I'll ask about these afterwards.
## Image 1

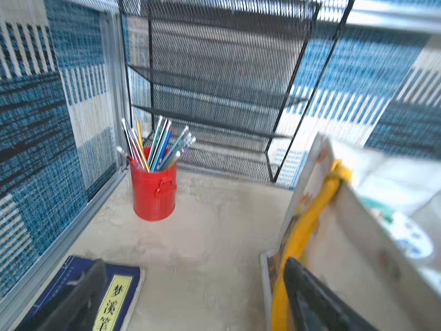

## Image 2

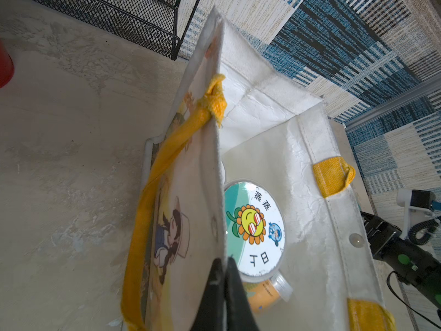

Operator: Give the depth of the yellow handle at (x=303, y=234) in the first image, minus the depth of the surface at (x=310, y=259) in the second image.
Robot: -3 cm.
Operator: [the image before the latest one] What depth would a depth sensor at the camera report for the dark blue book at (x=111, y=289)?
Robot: 25 cm.
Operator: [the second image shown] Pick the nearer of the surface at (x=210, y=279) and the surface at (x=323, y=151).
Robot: The surface at (x=210, y=279).
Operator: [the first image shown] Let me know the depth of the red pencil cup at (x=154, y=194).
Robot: 34 cm.
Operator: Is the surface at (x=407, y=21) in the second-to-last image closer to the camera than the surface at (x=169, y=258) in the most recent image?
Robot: No.
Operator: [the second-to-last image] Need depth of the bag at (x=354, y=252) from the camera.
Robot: 15 cm.
